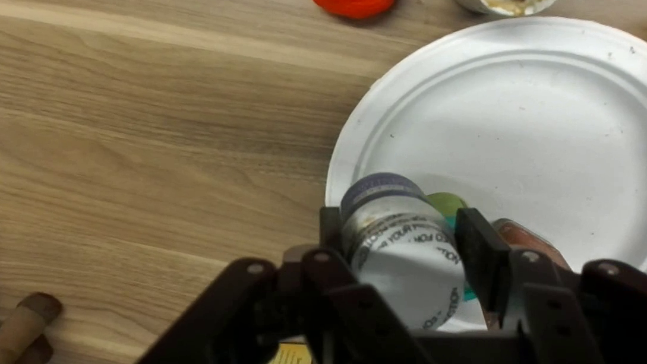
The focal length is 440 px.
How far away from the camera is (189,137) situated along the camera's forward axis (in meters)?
0.29

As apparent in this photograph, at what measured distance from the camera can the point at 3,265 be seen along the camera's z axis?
14.27 inches

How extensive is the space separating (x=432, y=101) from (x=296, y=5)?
98 millimetres

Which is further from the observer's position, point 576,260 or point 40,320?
point 40,320

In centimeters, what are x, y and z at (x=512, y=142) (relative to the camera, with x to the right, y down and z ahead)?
(11.3, -2.4, 26.2)

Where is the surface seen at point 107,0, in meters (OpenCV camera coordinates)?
(-0.134, -0.113, 0.268)

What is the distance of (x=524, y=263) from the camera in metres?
0.12

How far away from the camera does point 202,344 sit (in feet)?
0.29

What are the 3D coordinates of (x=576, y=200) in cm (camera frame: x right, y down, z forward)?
(15.5, 1.1, 26.9)

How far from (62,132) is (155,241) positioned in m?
0.10

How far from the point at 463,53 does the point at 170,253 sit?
24.9cm

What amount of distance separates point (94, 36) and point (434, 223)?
25.0cm

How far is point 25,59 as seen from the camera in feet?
0.95

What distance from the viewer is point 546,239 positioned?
0.28 m

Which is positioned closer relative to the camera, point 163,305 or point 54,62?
point 54,62

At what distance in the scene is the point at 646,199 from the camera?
0.828ft

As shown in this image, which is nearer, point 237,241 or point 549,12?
point 549,12

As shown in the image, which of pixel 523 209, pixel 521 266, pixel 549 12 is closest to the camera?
pixel 521 266

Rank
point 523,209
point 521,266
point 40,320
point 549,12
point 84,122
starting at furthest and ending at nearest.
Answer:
point 40,320 → point 84,122 → point 523,209 → point 549,12 → point 521,266

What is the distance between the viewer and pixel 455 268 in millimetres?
140

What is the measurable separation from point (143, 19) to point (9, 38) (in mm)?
98

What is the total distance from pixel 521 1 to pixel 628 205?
0.535 ft

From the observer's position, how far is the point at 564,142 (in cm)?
25.7
